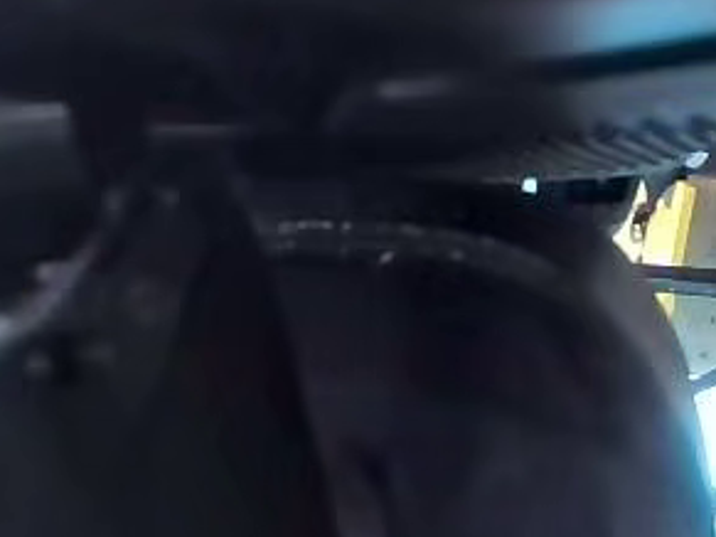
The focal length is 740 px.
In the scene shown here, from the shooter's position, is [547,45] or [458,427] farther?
[458,427]

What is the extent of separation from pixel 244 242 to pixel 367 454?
3.0 cm

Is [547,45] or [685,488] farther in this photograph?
[685,488]

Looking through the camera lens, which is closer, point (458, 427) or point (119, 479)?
point (119, 479)

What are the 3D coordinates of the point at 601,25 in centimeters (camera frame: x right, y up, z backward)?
(1.7, 1.7, -5.5)

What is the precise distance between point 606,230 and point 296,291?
0.036 m

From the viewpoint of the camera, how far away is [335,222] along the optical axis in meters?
0.072

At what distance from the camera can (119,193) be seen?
0.056m

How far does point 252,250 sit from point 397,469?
3.2 cm

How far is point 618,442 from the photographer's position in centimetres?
7.9

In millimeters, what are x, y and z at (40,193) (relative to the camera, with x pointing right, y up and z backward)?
(-23, 5, -55)

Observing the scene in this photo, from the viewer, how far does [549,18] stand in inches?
2.12

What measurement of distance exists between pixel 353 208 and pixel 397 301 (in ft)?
0.035

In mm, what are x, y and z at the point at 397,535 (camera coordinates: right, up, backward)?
(4, -30, -82)

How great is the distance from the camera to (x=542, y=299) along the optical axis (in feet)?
0.248

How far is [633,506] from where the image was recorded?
80mm

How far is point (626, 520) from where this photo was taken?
0.263 ft

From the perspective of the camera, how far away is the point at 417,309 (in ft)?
0.246

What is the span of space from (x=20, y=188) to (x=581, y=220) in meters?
0.054

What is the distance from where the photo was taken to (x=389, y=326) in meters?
0.075
